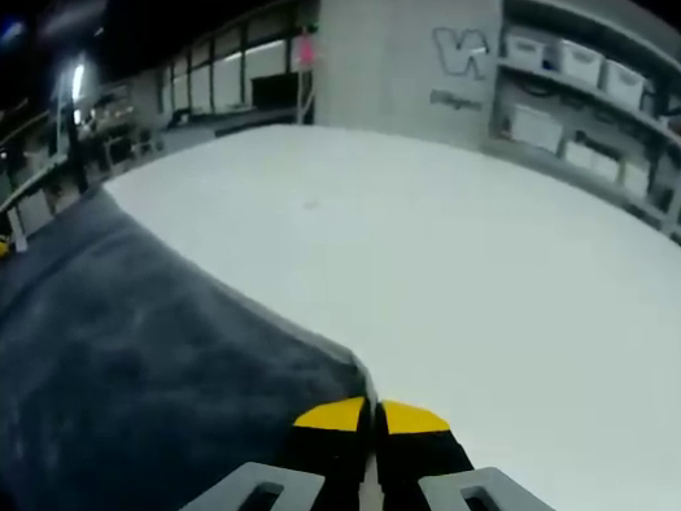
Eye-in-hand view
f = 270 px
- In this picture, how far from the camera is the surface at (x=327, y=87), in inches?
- 92.9 in
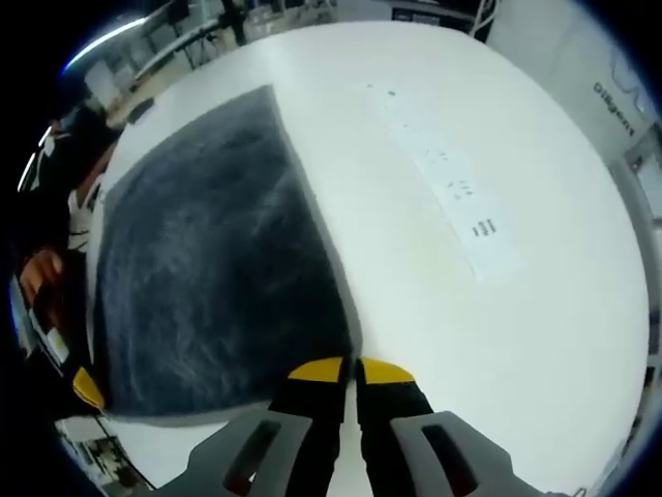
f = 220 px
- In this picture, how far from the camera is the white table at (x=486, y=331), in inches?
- 5.8 in
